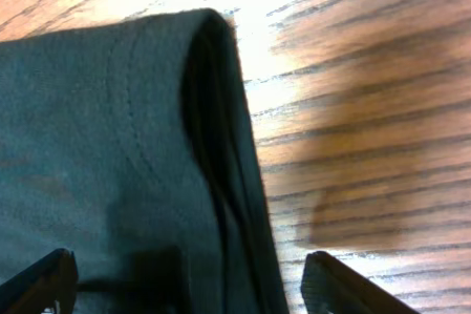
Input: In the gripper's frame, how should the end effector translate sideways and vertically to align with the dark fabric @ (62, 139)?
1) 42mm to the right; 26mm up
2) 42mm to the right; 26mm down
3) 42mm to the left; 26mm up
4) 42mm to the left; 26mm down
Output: 3)
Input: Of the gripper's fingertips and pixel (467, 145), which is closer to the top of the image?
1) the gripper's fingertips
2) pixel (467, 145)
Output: 2)
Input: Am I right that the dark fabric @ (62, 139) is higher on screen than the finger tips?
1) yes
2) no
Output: 1)
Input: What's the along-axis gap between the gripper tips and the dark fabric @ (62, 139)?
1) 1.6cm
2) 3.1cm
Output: 2)
